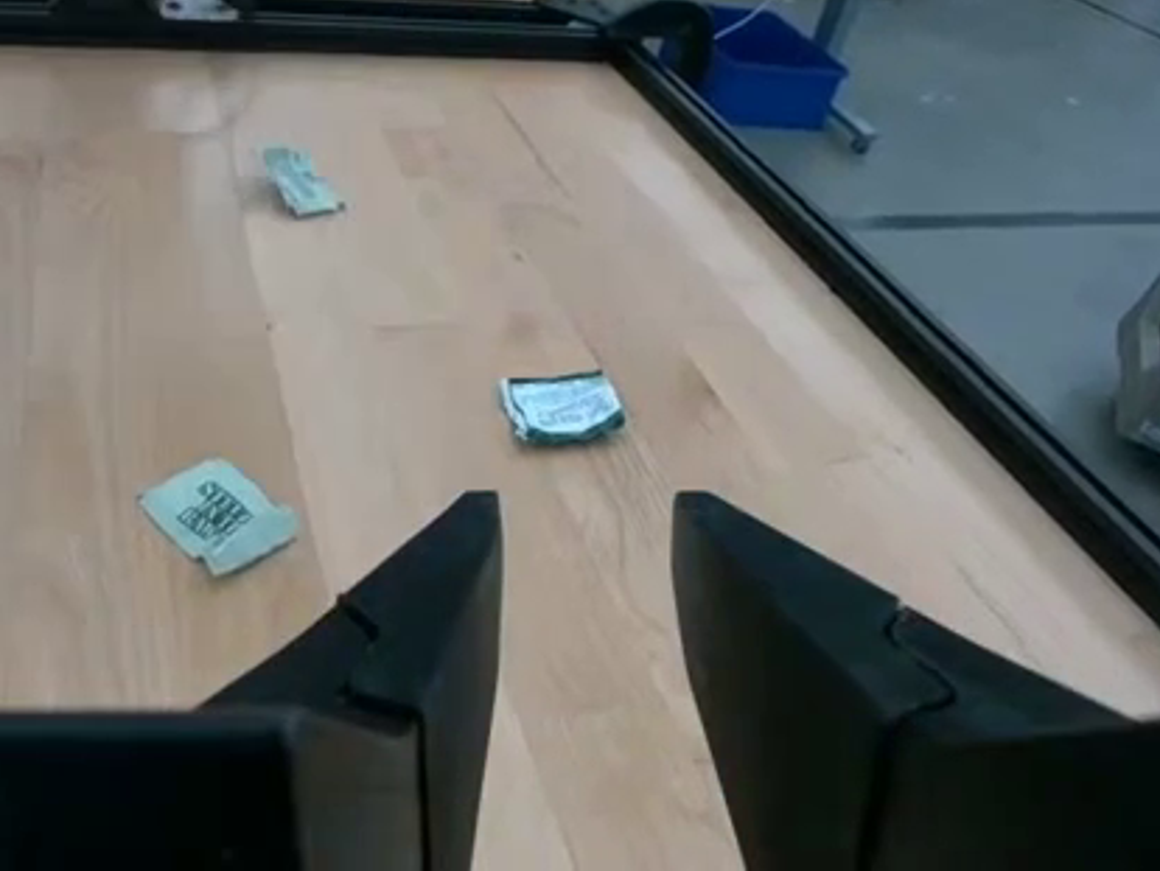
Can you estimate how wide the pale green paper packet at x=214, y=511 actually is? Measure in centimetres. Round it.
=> 3
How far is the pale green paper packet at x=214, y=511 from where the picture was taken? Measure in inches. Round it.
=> 12
